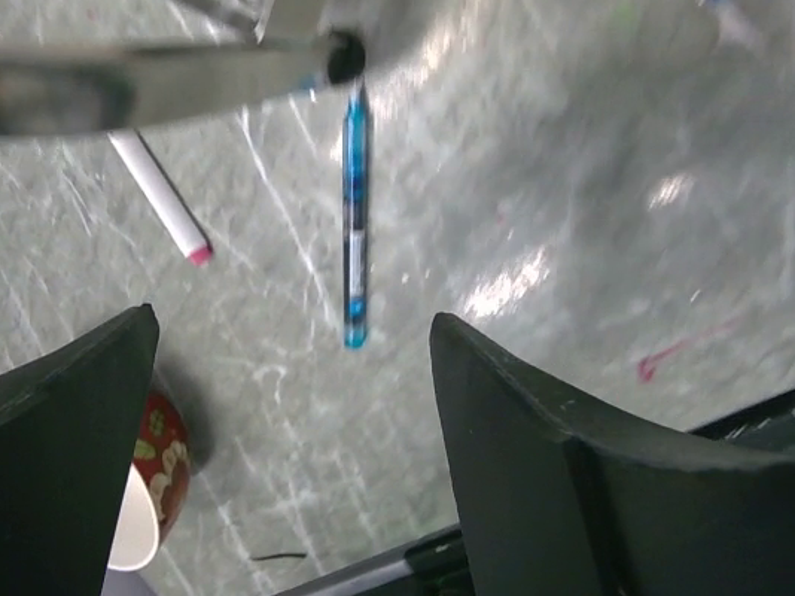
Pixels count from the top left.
(1) If the camera image were flipped horizontally, on which side of the white pen near 131,146 would the blue pen near 356,124 appear, right or left?
Solution: left
(2) Project the centers of the white pen near 131,146 and the blue pen near 356,124 onto the image's horizontal axis. Which end of the resulting interval, right or left, comes from the blue pen near 356,124?
Solution: right
